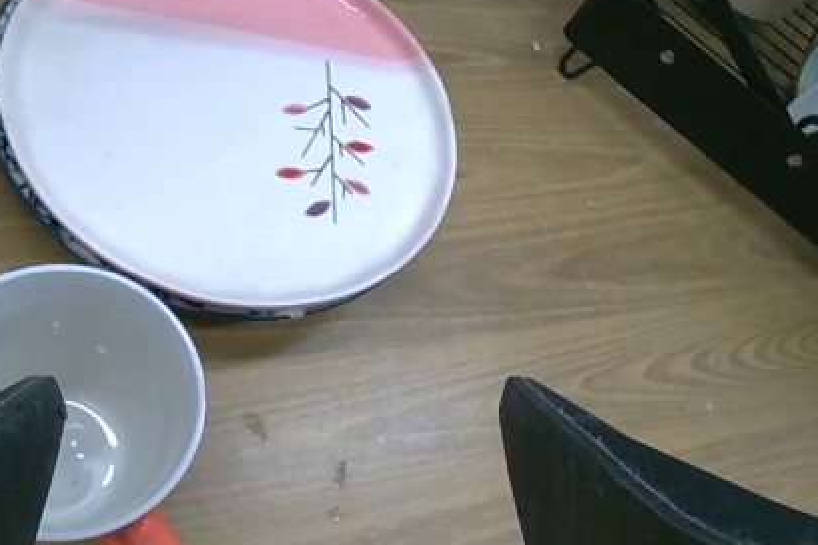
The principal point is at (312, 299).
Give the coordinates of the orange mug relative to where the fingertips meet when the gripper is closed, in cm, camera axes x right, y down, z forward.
(-6.8, -0.9, 11.0)
